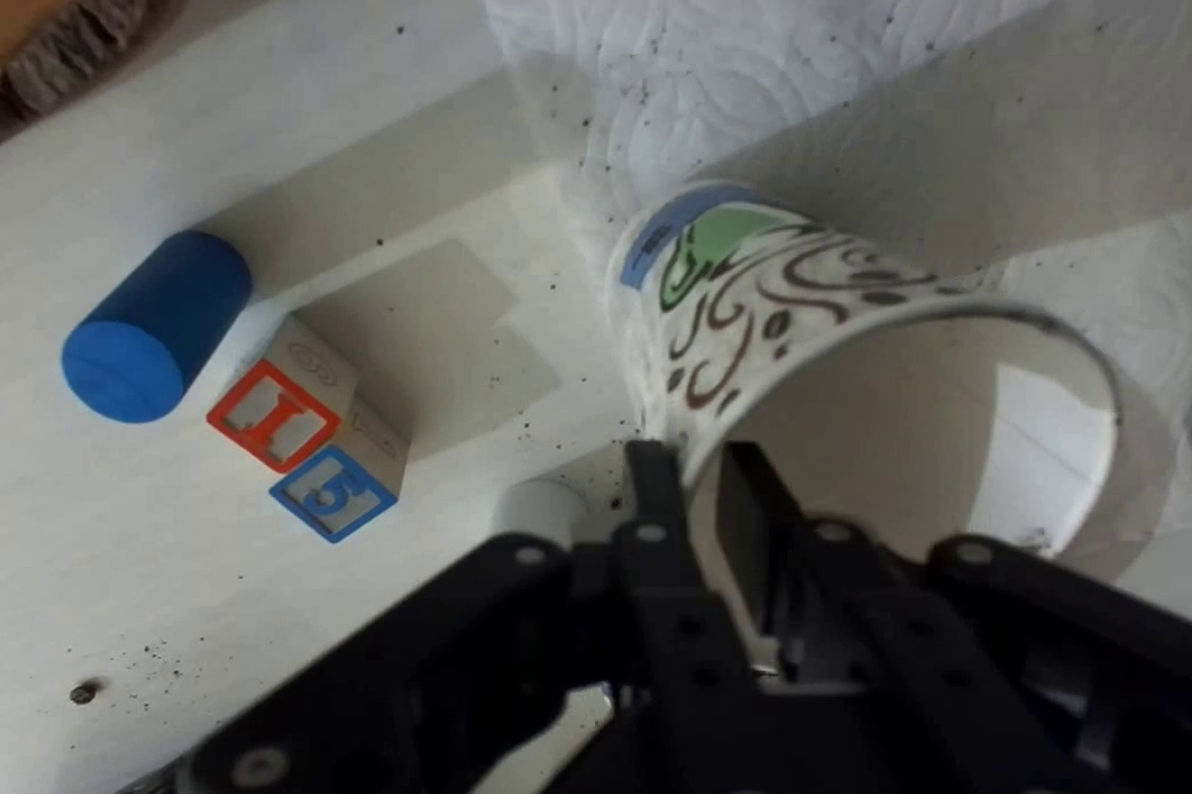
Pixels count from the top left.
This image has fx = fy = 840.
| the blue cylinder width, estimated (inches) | 1.1 |
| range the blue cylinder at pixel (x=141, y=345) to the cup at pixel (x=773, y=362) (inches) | 5.7 |
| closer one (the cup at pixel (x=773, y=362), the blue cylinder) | cup |
